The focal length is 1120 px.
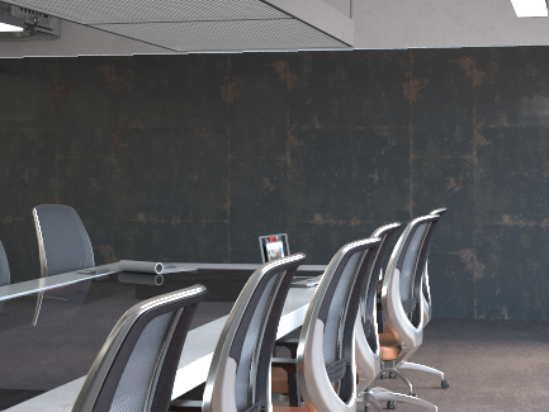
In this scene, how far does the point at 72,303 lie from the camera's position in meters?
5.71

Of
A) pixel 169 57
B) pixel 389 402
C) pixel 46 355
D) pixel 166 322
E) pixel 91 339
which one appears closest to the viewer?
pixel 166 322

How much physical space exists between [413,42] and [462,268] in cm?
217

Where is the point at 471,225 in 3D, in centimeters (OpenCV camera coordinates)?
(184, 18, 1042)

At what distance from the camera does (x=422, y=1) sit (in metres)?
10.5

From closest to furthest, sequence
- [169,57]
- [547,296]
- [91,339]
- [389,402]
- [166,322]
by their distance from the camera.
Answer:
[166,322] → [91,339] → [389,402] → [547,296] → [169,57]

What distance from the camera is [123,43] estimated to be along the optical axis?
37.0 ft

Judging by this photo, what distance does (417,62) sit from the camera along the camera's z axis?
10499mm

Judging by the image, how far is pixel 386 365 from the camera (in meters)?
6.16

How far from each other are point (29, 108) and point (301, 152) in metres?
2.87

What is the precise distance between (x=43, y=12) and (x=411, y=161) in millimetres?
4957

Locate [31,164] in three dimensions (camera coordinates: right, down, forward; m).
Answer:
(-2.46, -0.43, 11.59)

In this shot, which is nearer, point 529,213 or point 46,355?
point 46,355

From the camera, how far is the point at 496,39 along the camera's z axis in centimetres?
1030

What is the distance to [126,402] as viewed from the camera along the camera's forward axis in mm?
2623

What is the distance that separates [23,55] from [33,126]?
2.40ft

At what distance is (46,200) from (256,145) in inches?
89.5

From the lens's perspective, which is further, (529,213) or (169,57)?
(169,57)

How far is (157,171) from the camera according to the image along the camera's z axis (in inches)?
442

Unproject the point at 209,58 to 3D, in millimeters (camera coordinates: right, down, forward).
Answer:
(-632, -1446, 11044)

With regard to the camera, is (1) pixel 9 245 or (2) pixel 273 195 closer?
(2) pixel 273 195

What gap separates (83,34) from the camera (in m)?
11.4

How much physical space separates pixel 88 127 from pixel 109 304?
6.00 meters
